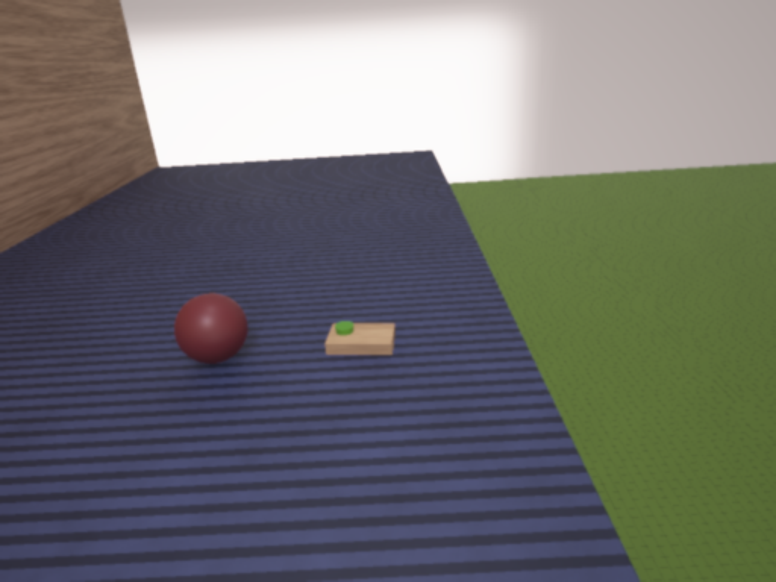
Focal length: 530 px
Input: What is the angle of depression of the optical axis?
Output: 25°
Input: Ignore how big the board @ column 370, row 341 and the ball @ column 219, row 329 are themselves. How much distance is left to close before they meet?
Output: 75 mm
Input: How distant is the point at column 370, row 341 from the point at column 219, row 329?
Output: 139 mm
